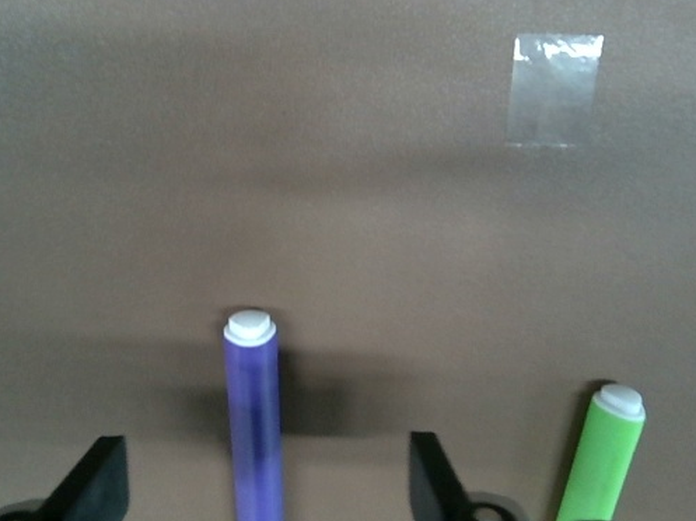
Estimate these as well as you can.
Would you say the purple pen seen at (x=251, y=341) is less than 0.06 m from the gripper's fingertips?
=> yes
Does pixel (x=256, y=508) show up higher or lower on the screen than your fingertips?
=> lower
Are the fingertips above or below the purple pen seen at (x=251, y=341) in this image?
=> below
